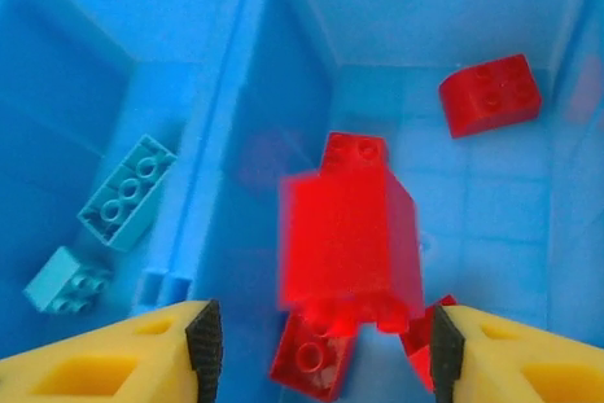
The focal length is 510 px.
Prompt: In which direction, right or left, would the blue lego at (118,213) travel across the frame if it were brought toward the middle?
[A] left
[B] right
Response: B

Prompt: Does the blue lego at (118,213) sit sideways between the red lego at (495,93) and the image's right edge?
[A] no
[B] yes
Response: A

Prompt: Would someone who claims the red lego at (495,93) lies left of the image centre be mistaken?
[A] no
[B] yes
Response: B

